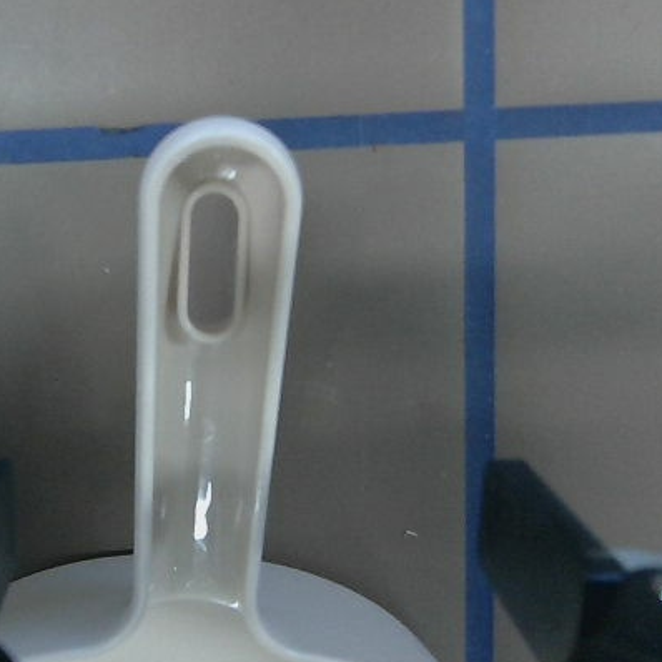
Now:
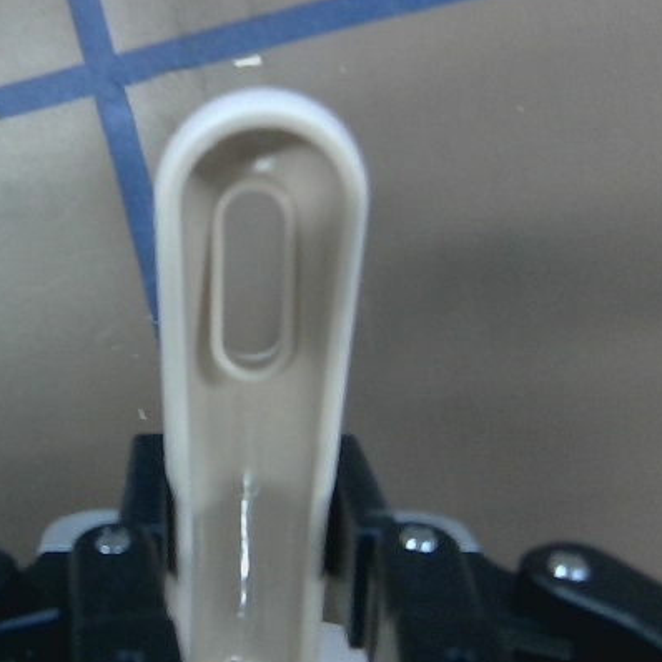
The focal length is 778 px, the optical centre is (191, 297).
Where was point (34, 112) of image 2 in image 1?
out of view
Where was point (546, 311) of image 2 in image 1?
[113, 462]
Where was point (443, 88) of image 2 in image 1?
[36, 240]
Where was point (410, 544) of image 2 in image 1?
on the gripper
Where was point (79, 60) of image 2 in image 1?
out of view
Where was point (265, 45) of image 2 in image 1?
out of view
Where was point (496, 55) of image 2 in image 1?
[87, 218]
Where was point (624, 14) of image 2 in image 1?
[205, 201]
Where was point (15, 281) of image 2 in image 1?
out of view
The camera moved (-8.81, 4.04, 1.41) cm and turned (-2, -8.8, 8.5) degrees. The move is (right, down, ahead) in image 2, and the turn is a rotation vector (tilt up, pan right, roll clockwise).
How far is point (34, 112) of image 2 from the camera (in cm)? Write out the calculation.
Same point in image 1: out of view, so can't triangulate
Estimated depth ≈ 24.3 cm
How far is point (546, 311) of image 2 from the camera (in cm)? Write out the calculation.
Same point in image 1: (113, 462)
Lens distortion: small
With the camera's turn undone = (113, 462) rotated by (2, 8.8, -8.5) degrees = (256, 434)
Parallax in x = 256 - 546 = -290 px
Pixels from centre = 256 - 191 = 65 px
Depth = (focal length · move right - pixels from centre · move ahead) / parallax = (778 · (-8.81) - 65 · 1.41) / (-290) = (-6854.18 - 91.65) / (-290) = -6945.83 / (-290) = 24.0 cm
